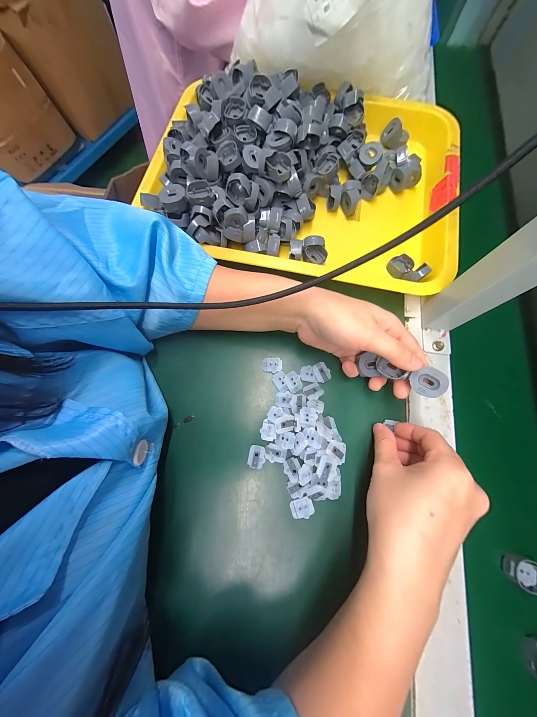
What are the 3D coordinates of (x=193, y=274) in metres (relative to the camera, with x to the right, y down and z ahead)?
(-0.070, -0.077, 0.215)

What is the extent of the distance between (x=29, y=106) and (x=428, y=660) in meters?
1.922

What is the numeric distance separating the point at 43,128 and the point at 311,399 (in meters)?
1.716

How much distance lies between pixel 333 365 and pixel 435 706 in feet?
0.960

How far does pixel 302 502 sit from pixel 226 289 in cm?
21.5

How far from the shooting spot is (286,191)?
0.899ft

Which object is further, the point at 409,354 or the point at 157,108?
the point at 157,108

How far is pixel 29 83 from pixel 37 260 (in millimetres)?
1537

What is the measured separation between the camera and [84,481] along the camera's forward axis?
0.514 feet

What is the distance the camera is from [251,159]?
10.27 inches

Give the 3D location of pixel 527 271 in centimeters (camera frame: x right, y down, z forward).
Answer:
(18.6, -6.3, 16.7)

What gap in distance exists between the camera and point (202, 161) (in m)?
0.256

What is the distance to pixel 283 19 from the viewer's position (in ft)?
0.832

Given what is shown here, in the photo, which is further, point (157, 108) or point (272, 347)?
point (157, 108)

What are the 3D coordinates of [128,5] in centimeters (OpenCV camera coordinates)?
(-24.1, -60.8, 40.1)

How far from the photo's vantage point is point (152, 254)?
209mm

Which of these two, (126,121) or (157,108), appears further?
(126,121)

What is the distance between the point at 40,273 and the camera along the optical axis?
161 millimetres

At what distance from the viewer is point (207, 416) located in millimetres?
319

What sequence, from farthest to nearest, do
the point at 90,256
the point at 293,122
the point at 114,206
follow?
the point at 293,122 > the point at 114,206 > the point at 90,256

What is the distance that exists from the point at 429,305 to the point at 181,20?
544 millimetres

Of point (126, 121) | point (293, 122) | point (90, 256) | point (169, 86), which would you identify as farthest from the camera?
point (126, 121)

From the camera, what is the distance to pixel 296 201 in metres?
0.284
